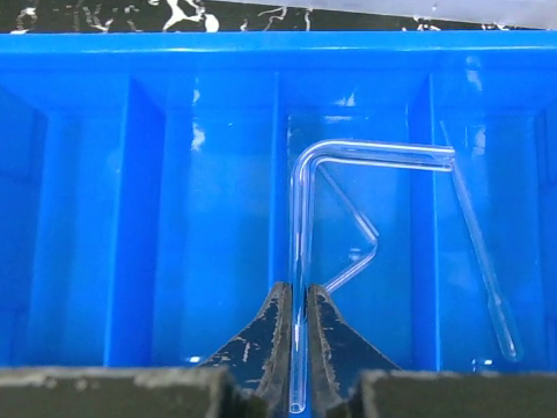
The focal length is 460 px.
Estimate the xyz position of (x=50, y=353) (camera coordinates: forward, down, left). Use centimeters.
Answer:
(28.6, 9.1, 14.3)

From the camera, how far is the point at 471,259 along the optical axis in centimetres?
27.4

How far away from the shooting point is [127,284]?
0.822 ft

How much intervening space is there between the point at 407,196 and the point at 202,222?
13.2 cm

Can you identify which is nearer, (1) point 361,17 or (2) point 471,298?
(2) point 471,298

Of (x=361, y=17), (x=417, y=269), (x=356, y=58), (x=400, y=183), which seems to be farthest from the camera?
(x=361, y=17)

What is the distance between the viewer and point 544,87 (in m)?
0.246

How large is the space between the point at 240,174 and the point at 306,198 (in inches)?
5.58

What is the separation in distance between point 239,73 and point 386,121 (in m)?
0.097

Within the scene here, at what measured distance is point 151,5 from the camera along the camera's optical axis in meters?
0.334

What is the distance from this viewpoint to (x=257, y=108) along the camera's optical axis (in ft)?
0.946

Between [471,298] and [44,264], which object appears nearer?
[471,298]

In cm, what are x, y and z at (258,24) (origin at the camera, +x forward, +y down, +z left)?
(32.3, -12.7, 1.3)

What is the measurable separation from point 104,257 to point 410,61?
218mm

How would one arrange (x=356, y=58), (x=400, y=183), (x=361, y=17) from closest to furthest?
(x=356, y=58) < (x=400, y=183) < (x=361, y=17)

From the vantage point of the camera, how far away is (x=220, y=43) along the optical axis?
0.229 meters

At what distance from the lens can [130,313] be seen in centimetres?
25.2

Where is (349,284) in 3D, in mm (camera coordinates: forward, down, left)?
(278, 47, -44)

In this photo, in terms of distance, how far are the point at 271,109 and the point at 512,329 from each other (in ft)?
0.656

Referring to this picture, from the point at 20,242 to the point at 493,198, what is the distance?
29.4 centimetres

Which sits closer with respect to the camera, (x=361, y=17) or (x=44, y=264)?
(x=44, y=264)

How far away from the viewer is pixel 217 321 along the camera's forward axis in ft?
0.921

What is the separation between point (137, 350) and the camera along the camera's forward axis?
25.9 centimetres
